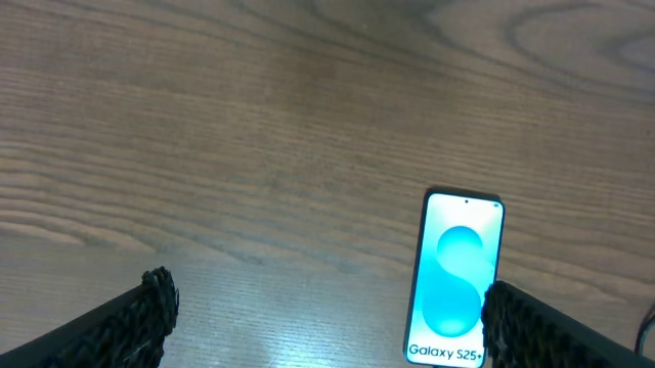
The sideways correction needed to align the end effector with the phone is 12.0 cm to the right.
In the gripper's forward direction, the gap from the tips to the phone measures 18.1 cm.
